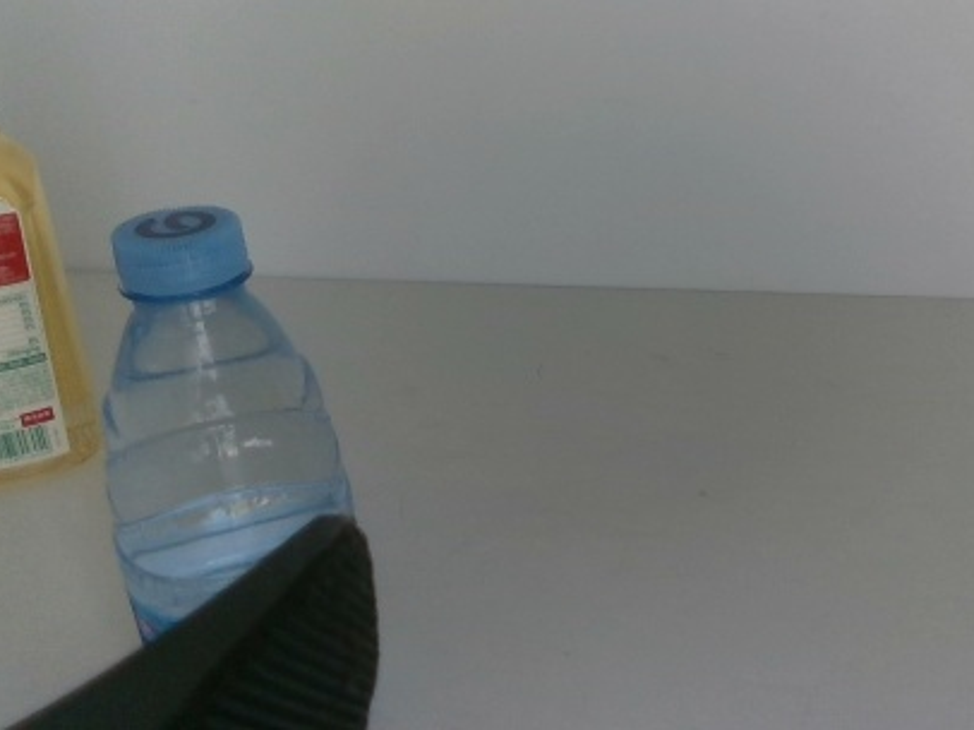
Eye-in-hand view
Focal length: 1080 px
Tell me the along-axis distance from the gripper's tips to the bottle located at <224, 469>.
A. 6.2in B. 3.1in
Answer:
A
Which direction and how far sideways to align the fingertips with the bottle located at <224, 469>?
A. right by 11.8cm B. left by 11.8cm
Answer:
B
